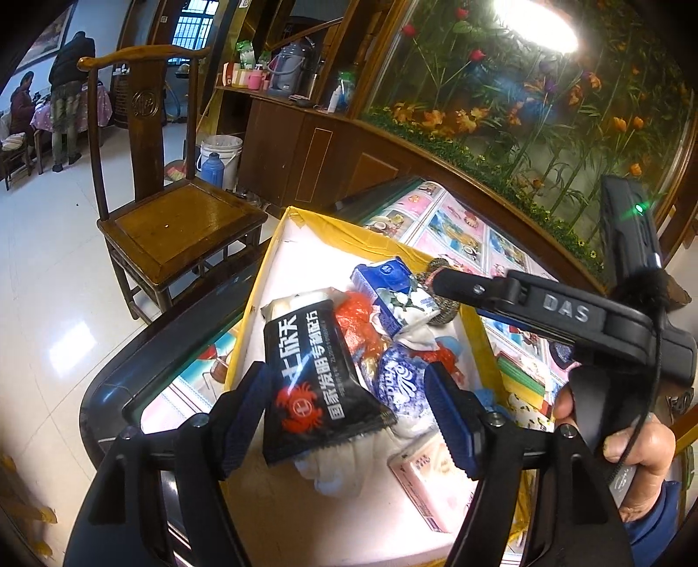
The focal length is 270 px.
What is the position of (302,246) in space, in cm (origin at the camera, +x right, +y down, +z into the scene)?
(-5.2, -5.4, 29.8)

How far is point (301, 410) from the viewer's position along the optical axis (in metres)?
0.130

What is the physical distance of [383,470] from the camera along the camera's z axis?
0.163 meters

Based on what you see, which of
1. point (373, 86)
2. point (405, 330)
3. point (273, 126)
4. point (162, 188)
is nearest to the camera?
point (405, 330)

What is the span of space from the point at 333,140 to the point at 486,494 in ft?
5.231

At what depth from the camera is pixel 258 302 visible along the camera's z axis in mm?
212

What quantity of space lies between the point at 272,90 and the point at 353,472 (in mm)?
1741

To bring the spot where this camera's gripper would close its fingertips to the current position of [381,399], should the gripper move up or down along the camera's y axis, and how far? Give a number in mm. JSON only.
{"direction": "down", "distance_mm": 43}

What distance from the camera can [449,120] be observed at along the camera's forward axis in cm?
109.2

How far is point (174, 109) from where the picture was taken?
242.0cm

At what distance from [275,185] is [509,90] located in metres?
1.454

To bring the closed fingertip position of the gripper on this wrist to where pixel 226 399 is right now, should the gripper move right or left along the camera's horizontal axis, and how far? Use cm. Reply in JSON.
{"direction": "left", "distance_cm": 4.3}

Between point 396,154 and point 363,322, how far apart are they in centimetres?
132.4

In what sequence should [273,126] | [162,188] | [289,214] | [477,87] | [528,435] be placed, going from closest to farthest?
[528,435]
[289,214]
[162,188]
[477,87]
[273,126]

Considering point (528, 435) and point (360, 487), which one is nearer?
point (528, 435)

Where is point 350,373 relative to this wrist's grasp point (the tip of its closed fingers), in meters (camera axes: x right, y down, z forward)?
(0.002, 0.008, 0.010)

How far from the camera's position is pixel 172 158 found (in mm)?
1840

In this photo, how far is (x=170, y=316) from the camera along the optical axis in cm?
20.0

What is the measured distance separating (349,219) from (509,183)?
1.235 meters

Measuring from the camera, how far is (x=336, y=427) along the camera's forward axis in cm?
12.6

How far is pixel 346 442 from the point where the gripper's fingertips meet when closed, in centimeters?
4.8

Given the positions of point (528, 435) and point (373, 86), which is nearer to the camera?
point (528, 435)

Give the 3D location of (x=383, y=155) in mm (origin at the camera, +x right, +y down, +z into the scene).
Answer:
(191, -744, 1306)

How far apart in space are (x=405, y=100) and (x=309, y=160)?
0.652 m

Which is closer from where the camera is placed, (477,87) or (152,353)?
(152,353)

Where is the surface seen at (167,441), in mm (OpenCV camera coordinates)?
(-58, 48, 62)

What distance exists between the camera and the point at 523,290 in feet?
0.340
